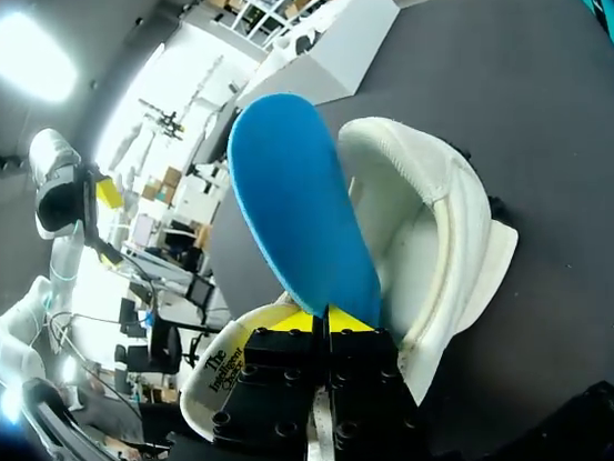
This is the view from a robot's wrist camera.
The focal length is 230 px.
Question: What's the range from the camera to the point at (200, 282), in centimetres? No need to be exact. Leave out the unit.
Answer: 168

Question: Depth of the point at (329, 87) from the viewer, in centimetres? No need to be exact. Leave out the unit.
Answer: 32

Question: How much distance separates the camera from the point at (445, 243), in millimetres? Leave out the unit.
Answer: 87

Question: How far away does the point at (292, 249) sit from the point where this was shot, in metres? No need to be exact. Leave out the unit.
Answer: 0.10

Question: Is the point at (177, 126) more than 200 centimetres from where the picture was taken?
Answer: Nope.

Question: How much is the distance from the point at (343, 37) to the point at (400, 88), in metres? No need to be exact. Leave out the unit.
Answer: 0.14

